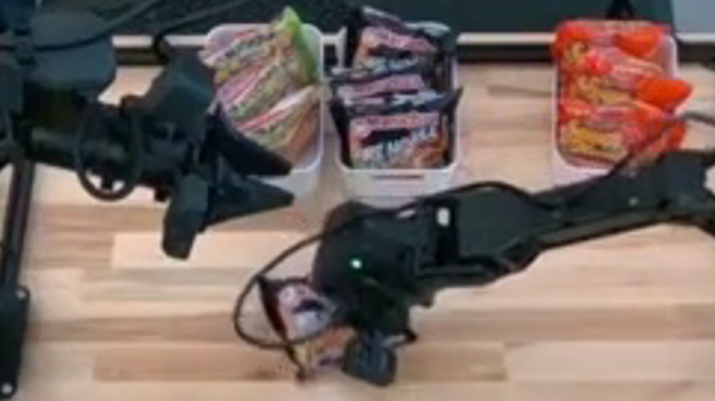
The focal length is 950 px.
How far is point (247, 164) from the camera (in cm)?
78.3
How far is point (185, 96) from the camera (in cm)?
68.7
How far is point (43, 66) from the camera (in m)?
0.624
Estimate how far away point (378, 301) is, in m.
0.925
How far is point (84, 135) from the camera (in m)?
0.697
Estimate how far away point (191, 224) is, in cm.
66.9
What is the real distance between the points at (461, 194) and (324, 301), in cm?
16.8
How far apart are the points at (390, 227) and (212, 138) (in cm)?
17.5
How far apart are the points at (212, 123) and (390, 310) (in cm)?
27.6
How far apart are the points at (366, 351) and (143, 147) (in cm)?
31.9
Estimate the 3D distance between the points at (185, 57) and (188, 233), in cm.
13.1
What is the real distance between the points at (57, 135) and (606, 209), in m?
0.421
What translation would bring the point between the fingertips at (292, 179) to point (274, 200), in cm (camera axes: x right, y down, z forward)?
-1.2, 1.7, -2.3
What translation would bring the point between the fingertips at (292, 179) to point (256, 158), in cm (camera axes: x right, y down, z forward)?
-3.0, -1.7, 0.8
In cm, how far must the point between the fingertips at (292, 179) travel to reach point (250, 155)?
4.0
